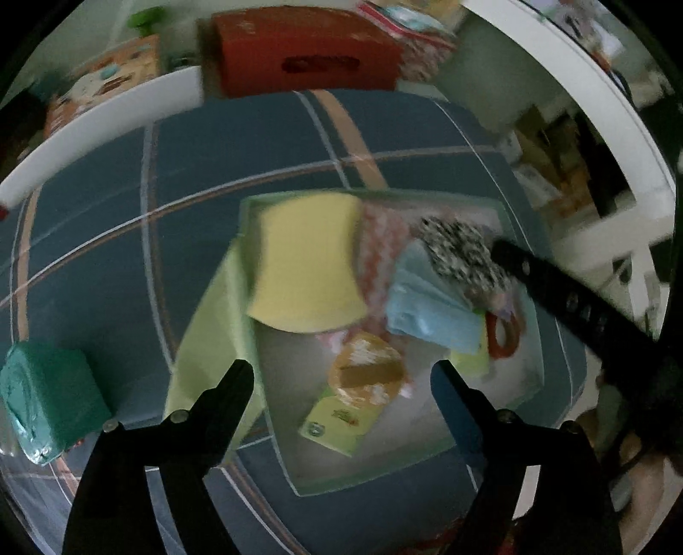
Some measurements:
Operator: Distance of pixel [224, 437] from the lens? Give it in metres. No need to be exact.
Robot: 0.07 metres.
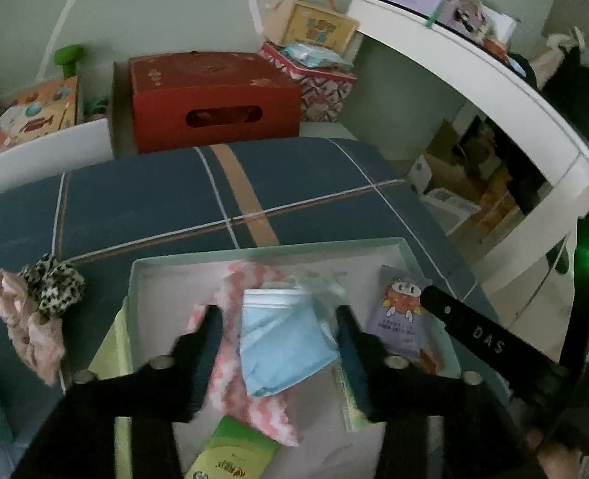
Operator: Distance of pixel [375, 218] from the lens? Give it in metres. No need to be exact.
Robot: 0.37 metres.
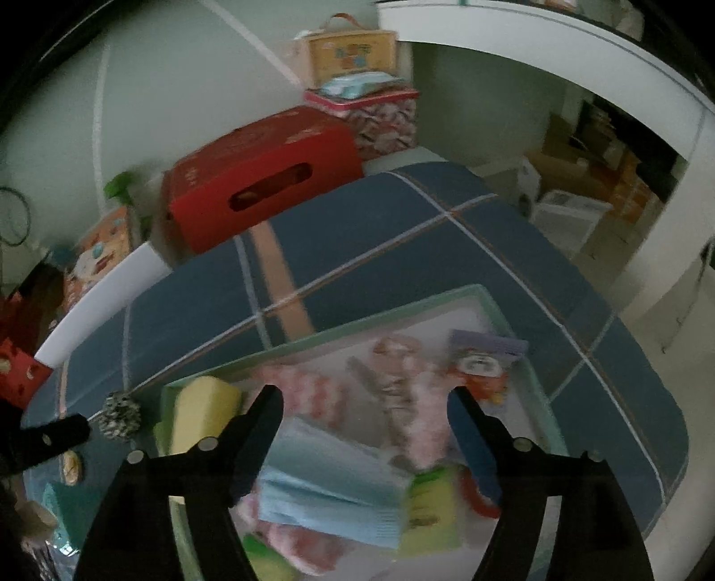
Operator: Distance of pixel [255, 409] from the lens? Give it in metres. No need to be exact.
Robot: 0.09 metres.
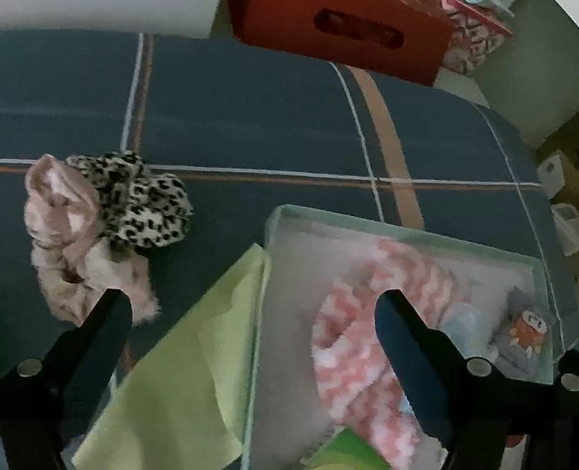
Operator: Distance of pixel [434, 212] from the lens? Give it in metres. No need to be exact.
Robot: 0.32 metres.
